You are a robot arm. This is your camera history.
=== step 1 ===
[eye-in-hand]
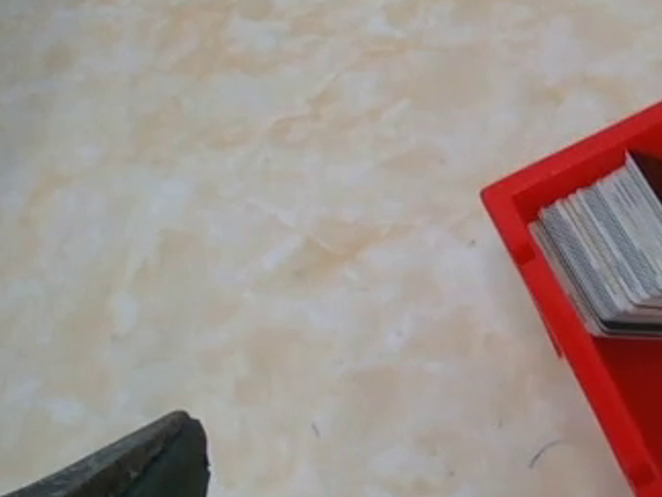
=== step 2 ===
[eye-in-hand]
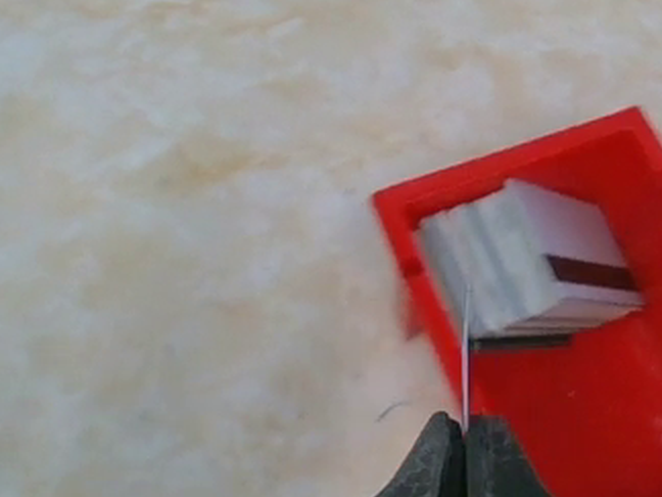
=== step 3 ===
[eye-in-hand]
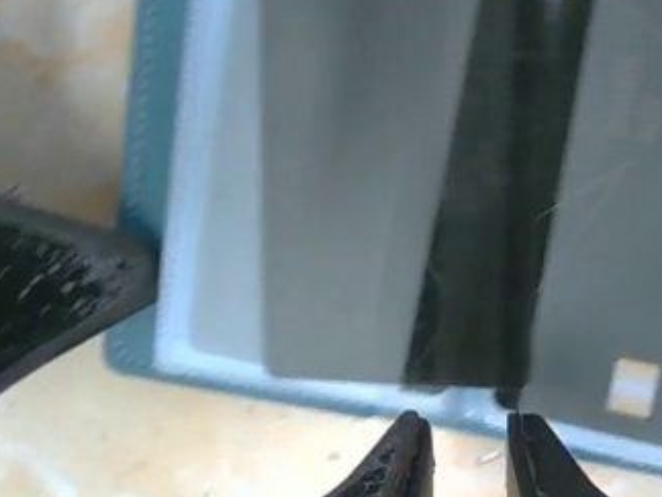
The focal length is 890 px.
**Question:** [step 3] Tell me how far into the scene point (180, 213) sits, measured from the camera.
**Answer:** Maybe 186 millimeters.

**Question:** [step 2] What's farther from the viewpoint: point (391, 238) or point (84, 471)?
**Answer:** Looks like point (84, 471).

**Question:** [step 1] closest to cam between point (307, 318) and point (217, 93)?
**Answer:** Going with point (307, 318).

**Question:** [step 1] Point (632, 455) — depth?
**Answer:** About 252 millimeters.

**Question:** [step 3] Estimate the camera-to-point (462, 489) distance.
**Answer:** That's 191 millimeters.

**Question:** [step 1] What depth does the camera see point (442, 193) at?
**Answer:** Around 432 millimeters.

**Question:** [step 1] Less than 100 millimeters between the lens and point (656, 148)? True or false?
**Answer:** false

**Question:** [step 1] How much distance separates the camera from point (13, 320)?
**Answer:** About 502 millimeters from the camera.

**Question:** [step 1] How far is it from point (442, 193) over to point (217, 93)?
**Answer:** roughly 167 millimeters

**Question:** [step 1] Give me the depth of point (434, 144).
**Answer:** It's roughly 450 millimeters from the lens.

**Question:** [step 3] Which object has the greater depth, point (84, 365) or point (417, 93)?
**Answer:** Point (84, 365) is farther.

